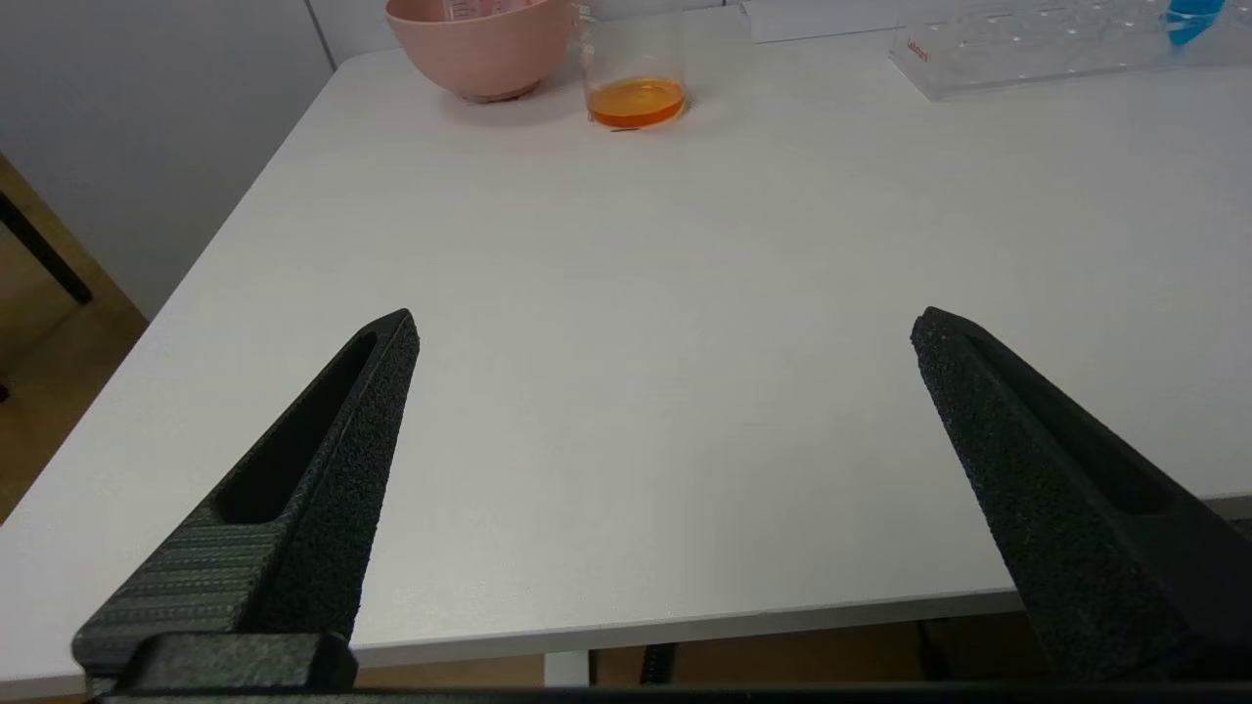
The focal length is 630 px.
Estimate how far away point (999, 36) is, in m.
0.458
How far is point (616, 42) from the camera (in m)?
0.422
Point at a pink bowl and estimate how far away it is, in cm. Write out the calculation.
Location: (484, 57)
Endpoints: (405, 51), (564, 51)
Apparent size = 564 - 405 = 159 px
True size ≈ 12.0 cm
Depth = focal length * true size / apparent size = 630 * 12.0 / 159 = 47.5 cm
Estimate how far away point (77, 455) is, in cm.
29.1
